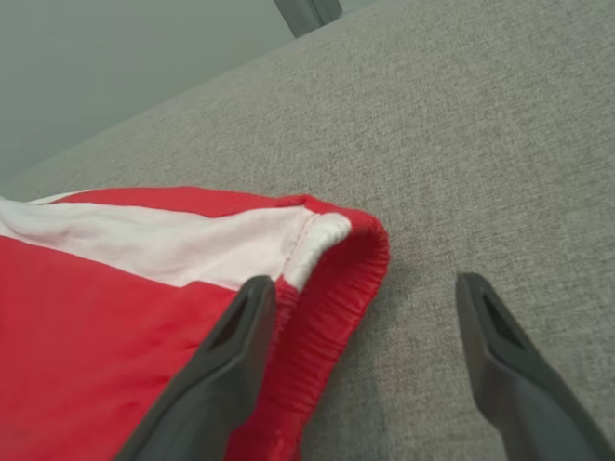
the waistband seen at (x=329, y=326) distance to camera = 0.123 meters
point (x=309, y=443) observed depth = 0.118 meters
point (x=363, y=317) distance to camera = 0.133 meters
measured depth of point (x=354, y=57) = 0.235 meters
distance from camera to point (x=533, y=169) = 0.137 meters
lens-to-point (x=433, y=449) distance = 0.103 meters
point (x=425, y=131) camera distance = 0.170 meters
